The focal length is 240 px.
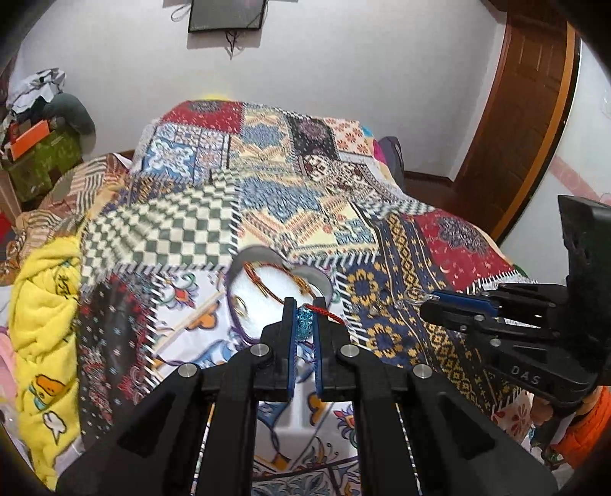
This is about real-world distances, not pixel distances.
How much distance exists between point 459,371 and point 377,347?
0.109 metres

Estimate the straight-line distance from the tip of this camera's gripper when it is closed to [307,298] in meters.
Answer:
0.086

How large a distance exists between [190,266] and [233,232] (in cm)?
6.4

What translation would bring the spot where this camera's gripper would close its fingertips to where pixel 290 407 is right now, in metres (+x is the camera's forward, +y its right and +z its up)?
(0.022, -0.013, -0.092)

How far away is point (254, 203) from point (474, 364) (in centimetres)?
32.9

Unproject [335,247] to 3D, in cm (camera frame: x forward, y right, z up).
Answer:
(26.9, 3.3, -0.2)

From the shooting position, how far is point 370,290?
264 mm

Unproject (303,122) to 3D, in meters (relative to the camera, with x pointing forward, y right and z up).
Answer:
(0.670, -0.011, 0.389)

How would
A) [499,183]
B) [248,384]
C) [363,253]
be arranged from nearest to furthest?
[248,384], [363,253], [499,183]

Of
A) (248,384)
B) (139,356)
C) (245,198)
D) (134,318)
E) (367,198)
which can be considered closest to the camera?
(248,384)

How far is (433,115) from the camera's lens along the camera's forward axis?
1471 mm

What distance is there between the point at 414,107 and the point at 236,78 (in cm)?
126.3

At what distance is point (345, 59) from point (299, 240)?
4.657ft

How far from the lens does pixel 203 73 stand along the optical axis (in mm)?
964

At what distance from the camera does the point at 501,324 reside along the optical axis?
9.2 cm

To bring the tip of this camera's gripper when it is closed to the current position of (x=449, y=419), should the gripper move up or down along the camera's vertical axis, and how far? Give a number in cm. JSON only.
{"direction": "down", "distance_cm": 1.8}

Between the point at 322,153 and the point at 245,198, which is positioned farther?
the point at 322,153

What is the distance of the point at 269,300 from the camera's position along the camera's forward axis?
20.7cm

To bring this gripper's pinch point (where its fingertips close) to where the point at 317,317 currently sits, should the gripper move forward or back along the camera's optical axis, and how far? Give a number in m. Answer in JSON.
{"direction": "back", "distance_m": 0.028}

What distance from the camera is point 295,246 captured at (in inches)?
10.44

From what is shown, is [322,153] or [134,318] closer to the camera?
[134,318]

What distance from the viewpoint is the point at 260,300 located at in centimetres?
20.5

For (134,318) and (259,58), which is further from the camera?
(259,58)

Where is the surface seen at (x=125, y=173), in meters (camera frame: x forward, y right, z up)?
(0.642, -0.667, 0.265)

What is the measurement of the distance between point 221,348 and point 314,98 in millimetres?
1483

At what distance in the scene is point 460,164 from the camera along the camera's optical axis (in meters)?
1.792

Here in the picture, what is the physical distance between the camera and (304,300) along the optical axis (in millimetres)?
213
